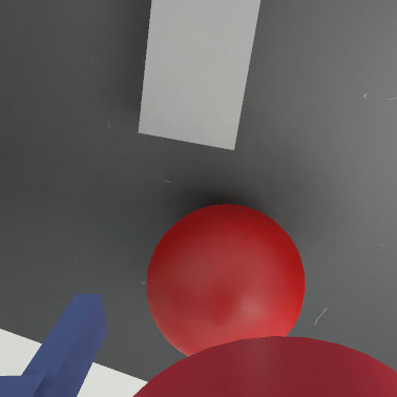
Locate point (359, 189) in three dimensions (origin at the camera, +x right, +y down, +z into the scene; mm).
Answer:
(65, -4, 180)

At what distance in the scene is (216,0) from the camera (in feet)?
0.446

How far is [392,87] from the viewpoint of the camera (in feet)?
0.542

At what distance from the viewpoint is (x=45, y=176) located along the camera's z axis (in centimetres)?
19.2

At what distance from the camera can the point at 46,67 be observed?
0.177 metres

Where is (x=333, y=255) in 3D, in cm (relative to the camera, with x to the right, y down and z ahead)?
(5.7, 2.4, 19.1)

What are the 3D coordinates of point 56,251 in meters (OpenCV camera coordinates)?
(-0.058, 0.022, 0.203)

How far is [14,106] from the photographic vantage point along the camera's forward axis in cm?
18.4

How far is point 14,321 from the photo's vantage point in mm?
217

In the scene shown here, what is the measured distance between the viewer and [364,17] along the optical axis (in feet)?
0.521

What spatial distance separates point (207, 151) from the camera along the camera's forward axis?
18.1 cm

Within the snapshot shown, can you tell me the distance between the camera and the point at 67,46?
0.571 feet
